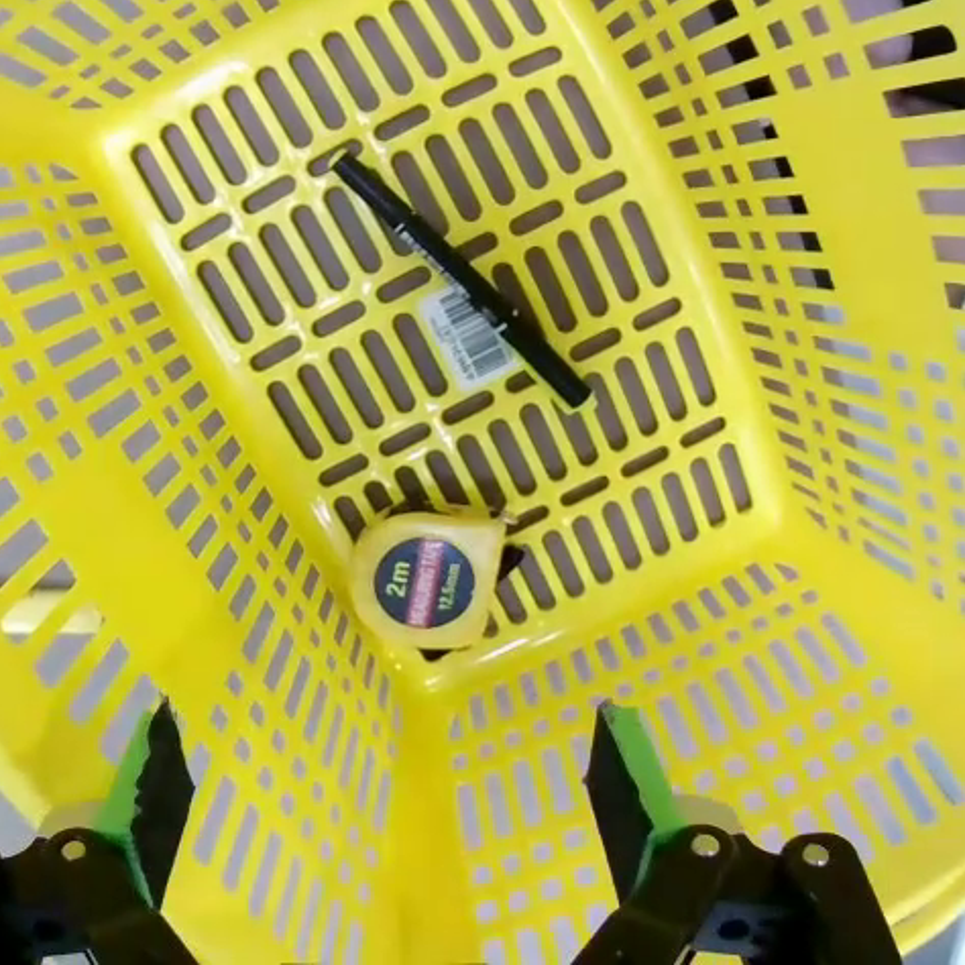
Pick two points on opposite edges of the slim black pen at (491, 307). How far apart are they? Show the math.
Actual size ≈ 12.6 cm
Edge pixels: (339, 156), (586, 400)
Apparent size = √((586 − 339)² + (400 − 156)²) = 347 px
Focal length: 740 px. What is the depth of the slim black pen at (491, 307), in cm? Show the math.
Distance from the camera = focal length × actual size ÷ apparent size = 740 × 12.6 ÷ 347 = 26.9 cm
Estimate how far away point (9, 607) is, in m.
0.143
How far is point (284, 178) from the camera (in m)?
0.254
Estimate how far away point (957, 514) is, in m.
0.169
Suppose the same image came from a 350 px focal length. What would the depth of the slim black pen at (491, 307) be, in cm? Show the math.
Distance from the camera = focal length × actual size ÷ apparent size = 350 × 12.6 ÷ 347 = 12.7 cm
